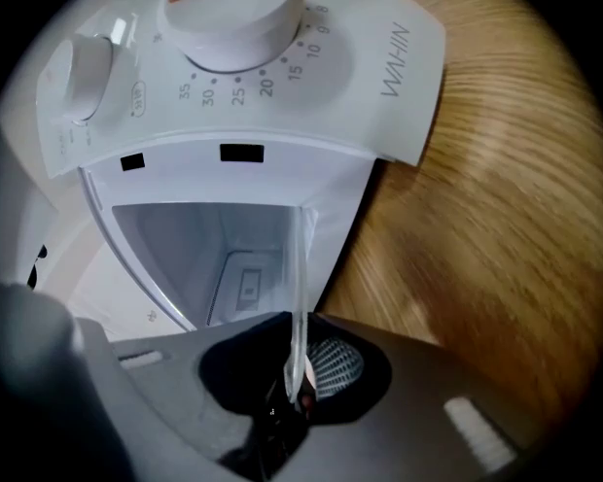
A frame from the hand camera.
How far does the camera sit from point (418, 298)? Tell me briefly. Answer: Looks like 6.9 cm.
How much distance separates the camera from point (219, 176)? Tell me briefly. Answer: Around 7.5 cm.
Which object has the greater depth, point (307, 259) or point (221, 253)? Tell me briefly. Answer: Point (221, 253) is deeper.
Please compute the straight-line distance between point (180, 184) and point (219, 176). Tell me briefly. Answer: Close to 2.8 cm.
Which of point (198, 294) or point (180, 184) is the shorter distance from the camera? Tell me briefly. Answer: It's point (180, 184).
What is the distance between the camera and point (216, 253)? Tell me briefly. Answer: 35.8 cm or so.
